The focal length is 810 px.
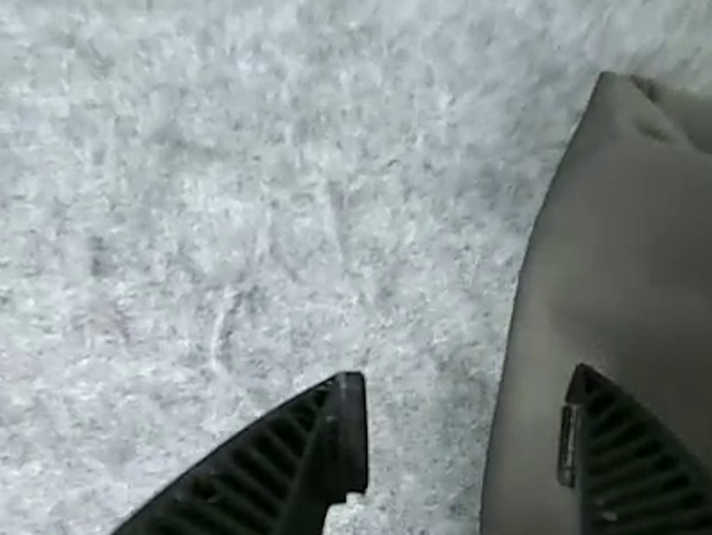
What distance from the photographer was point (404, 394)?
173 mm

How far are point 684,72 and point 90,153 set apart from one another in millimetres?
111

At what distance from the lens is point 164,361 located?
0.559ft

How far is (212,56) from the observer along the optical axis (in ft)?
0.49

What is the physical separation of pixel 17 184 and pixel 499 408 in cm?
10.4

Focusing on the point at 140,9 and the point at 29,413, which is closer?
the point at 140,9

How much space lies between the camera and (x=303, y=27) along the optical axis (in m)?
0.15

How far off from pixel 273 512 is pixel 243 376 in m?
0.07

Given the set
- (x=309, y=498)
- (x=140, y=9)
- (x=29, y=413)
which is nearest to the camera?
(x=309, y=498)

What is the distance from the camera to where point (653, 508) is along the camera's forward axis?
9.4cm

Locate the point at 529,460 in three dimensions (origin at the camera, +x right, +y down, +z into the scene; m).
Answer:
(0.035, 0.039, 0.164)

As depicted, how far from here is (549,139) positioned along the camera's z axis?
0.15 metres

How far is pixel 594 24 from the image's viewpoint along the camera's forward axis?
0.474 feet

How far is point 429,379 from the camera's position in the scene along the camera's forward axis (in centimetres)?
17.1

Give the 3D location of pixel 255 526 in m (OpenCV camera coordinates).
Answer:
(-0.012, 0.031, 0.097)

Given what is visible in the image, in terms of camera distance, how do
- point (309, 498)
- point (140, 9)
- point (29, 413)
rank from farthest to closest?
point (29, 413)
point (140, 9)
point (309, 498)

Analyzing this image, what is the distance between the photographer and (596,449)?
10.6 centimetres

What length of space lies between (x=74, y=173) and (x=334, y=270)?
5.2 centimetres

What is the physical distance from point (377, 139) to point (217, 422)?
0.229ft

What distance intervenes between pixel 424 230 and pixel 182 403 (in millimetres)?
63

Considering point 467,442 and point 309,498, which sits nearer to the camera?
point 309,498

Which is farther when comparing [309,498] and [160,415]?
[160,415]

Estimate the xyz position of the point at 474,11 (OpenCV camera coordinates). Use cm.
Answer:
(2.1, -4.5, 14.4)
